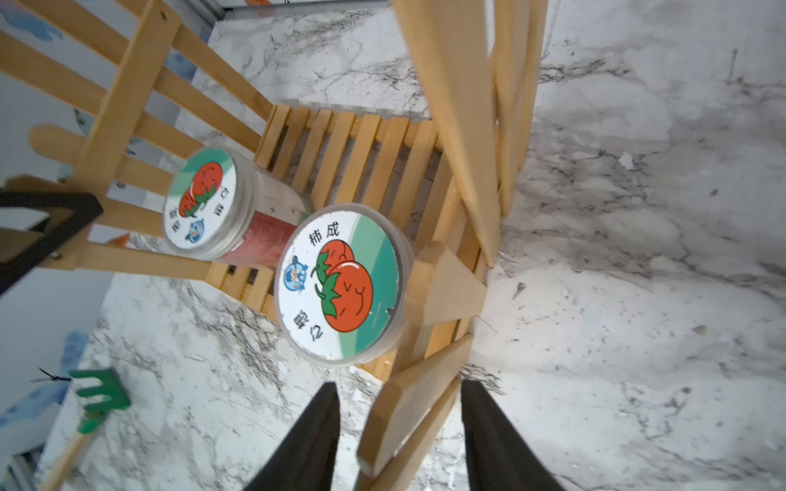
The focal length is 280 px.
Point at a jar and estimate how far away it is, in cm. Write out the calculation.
Location: (233, 213)
Opposite edges: (200, 259), (259, 169)
Apparent span = √((259 - 200)² + (259 - 169)²) = 108 px
Physical span ≈ 7.0 cm
Depth = focal length · physical span / apparent span = 280 · 7.0 / 108 = 18.1 cm
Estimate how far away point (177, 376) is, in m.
0.325
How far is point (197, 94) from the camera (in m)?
0.238
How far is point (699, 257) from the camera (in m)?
0.180
